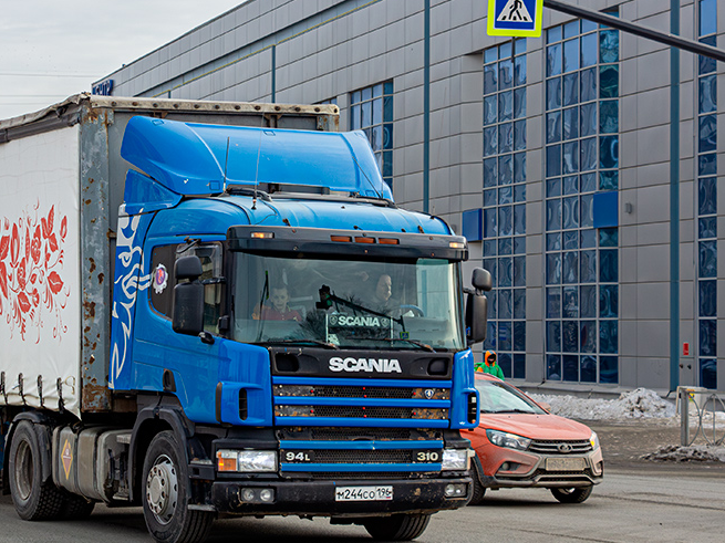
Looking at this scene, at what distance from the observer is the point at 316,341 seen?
1176cm

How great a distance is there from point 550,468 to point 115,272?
224 inches

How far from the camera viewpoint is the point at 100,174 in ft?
45.7

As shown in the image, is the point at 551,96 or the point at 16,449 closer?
the point at 16,449

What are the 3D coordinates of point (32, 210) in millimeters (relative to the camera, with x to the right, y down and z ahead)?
(-3436, -633, 14782)

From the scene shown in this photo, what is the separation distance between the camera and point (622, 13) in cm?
4219

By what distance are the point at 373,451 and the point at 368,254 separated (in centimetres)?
164

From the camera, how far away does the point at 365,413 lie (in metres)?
11.9

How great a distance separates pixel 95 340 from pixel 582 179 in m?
32.0

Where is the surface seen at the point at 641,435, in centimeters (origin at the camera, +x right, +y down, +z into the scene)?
(618, 364, 3267)

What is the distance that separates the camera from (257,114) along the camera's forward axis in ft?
47.9

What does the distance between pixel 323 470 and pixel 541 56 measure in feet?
118

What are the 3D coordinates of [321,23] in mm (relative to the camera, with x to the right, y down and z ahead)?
(-1740, -10563, 61115)

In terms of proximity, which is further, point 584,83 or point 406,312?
point 584,83

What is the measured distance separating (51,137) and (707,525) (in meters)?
7.83

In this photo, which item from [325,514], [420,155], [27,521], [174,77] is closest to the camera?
[325,514]

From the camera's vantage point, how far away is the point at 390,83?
56.0 m

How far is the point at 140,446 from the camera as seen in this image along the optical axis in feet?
43.1

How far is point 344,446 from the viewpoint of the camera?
1189 centimetres

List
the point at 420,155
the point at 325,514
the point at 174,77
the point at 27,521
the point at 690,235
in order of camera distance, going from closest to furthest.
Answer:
the point at 325,514, the point at 27,521, the point at 690,235, the point at 420,155, the point at 174,77

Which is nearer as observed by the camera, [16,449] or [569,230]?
[16,449]

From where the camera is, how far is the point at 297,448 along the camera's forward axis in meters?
11.7

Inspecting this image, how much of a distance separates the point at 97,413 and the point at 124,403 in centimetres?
30
